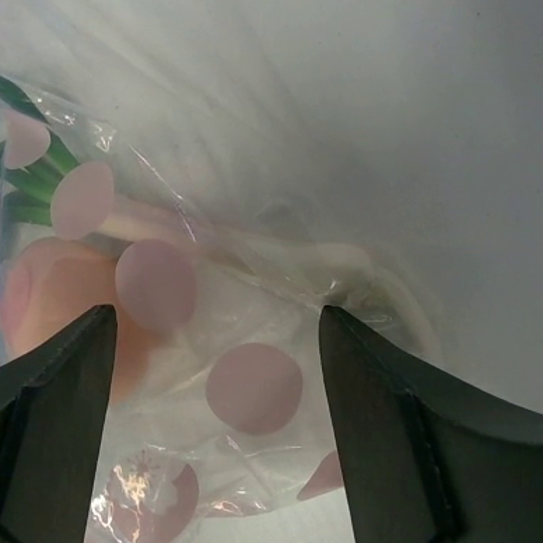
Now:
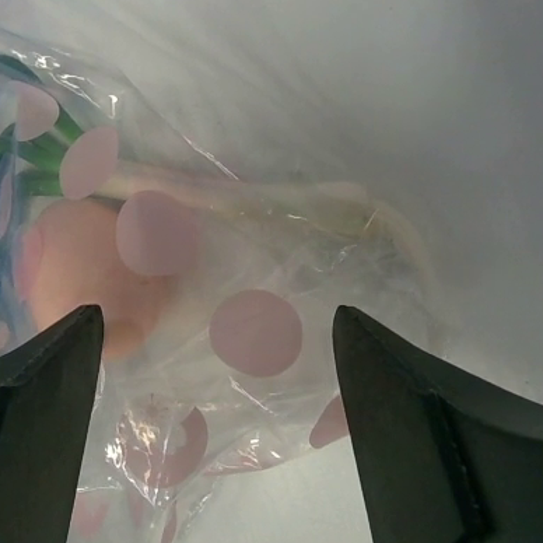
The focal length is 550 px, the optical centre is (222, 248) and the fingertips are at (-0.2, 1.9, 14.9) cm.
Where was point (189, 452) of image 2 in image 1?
[179, 512]
